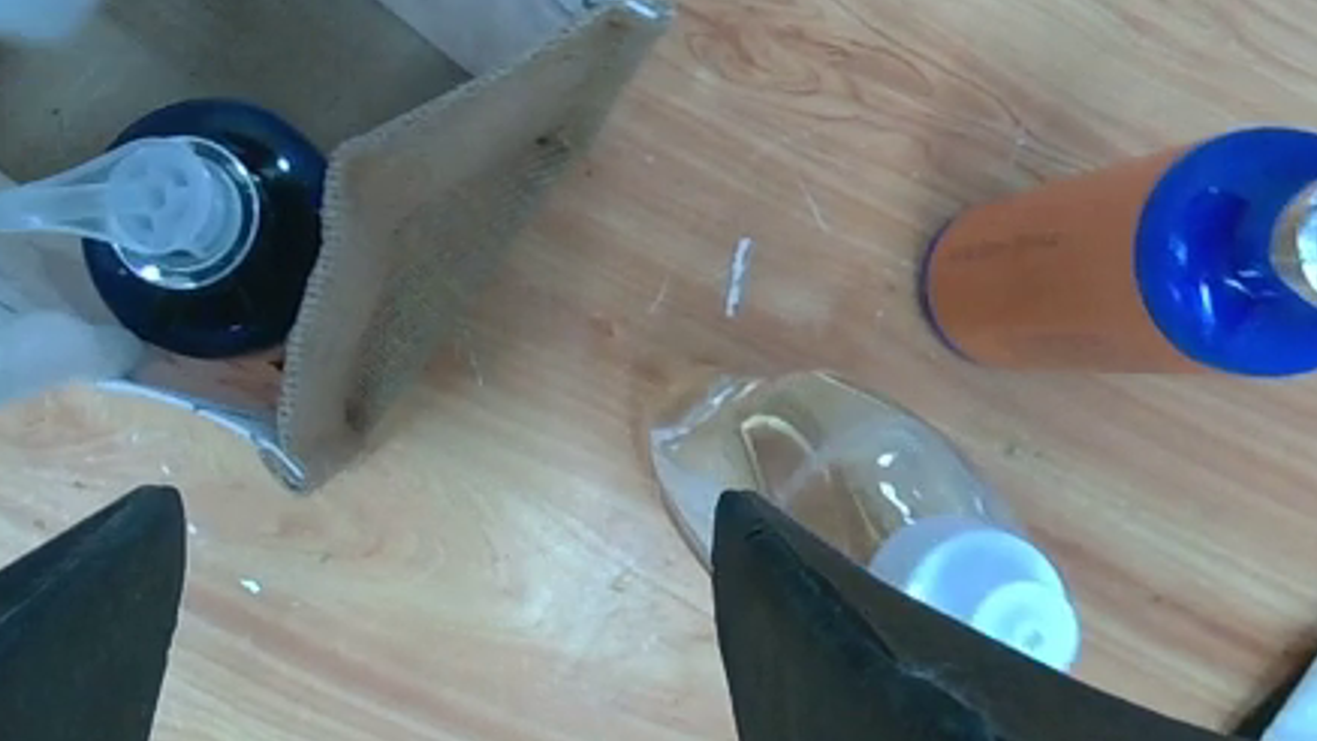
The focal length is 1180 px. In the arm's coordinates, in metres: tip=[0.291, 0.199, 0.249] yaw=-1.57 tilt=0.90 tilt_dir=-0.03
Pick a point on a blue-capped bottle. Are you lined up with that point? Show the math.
Blue-capped bottle: pixel (1249, 251)
Where the gripper would land, going straight down: (447, 448)
Error right in the image ≈ 0.167 m
Error up in the image ≈ 0.047 m
Image right, in the arm's axes = (cos(yaw), sin(yaw)) = (cos(-1.57), sin(-1.57)) = (0.001, -1.000)
Image up, in the arm's axes = (-sin(yaw), cos(yaw)) = (1.000, 0.001)
Move = error right × image right + error up × image up = 0.167 × (0.001, -1.000) + 0.047 × (1.000, 0.001) = (0.047, -0.167) m
New position = tip + move = (0.291, 0.199) + (0.047, -0.167) = (0.338, 0.032) m
Distance to move = √(0.047² + (-0.167)²) = 0.173 m
Lined up (within 0.02 m)? 0.173 ≥ 0.02, so no
